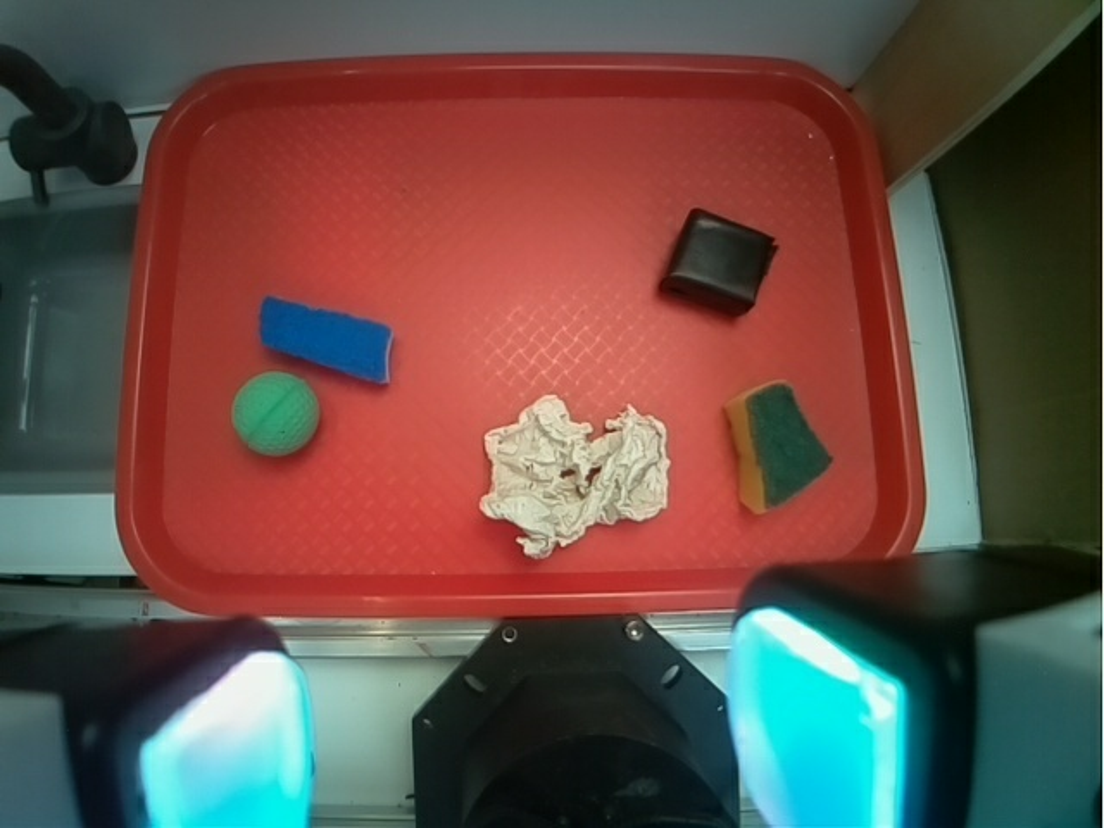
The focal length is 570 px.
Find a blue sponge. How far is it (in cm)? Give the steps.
Location: (325, 340)
Endpoints: (319, 365), (334, 311)
Size in pixels = √((334 - 319)² + (365 - 311)²) = 56 px
Physical size ≈ 2.8 cm
Distance = focal length · physical size / size in pixels = 570 · 2.8 / 56 = 28.5 cm
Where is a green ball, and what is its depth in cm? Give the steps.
Location: (276, 414)
Endpoints: (232, 414), (319, 414)
Size in pixels = 319 - 232 = 87 px
Physical size ≈ 3.9 cm
Distance = focal length · physical size / size in pixels = 570 · 3.9 / 87 = 25.6 cm
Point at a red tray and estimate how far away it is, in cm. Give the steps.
Location: (518, 78)
Endpoints: (126, 336), (904, 336)
Size in pixels = 904 - 126 = 778 px
Physical size ≈ 41.5 cm
Distance = focal length · physical size / size in pixels = 570 · 41.5 / 778 = 30.4 cm
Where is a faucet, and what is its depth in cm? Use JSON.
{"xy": [61, 121], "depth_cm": 28.5}
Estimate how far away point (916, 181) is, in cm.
32.7
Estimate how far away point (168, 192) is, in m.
0.304
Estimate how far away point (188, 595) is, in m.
0.273
